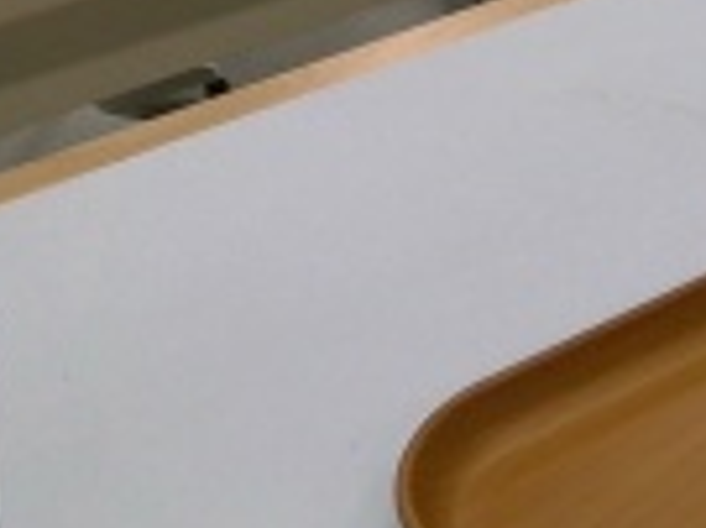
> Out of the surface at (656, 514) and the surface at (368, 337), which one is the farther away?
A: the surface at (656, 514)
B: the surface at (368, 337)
B: the surface at (368, 337)
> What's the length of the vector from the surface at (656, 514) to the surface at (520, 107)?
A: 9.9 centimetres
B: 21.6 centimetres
B: 21.6 centimetres
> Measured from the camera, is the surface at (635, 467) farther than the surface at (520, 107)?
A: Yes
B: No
B: No
